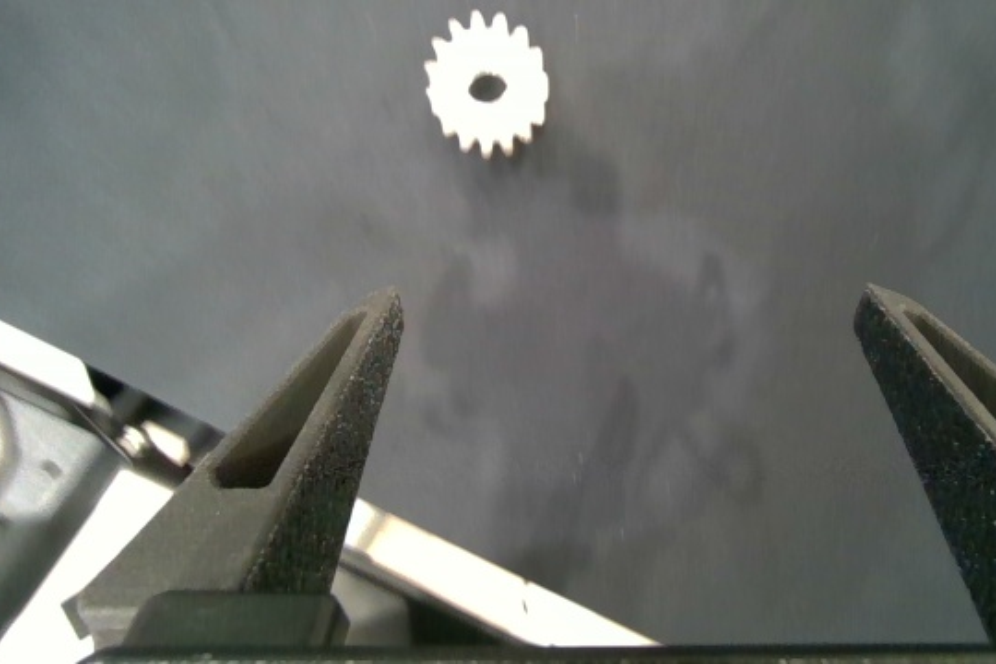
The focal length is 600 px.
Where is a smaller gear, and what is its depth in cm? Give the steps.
Position in the image: (489, 83)
Edge pixels: (426, 88), (546, 80)
Size in pixels = sqrt((546 - 426)^2 + (88 - 80)^2) = 120 px
Actual size ≈ 4.2 cm
Distance = focal length * actual size / size in pixels = 600 * 4.2 / 120 = 21.0 cm
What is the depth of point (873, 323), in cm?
11.8
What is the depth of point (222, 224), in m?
0.239
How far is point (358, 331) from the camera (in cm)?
10.7
